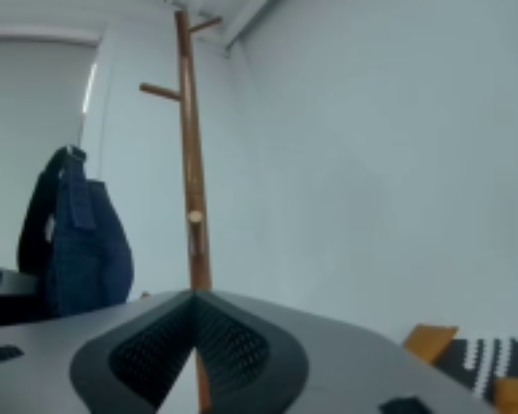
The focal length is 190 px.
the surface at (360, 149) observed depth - 93.1 centimeters
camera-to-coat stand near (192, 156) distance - 29.6 centimeters
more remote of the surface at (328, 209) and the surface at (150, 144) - The surface at (328, 209)
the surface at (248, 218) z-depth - 124.1 centimeters
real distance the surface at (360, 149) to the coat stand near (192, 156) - 90.0 centimeters
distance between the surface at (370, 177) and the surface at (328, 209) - 26.2 centimeters
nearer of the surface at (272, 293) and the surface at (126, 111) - The surface at (126, 111)
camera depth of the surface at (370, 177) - 90.5 centimeters
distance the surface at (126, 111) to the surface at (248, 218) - 94.9 centimeters
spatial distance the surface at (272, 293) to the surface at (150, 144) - 110.1 centimeters
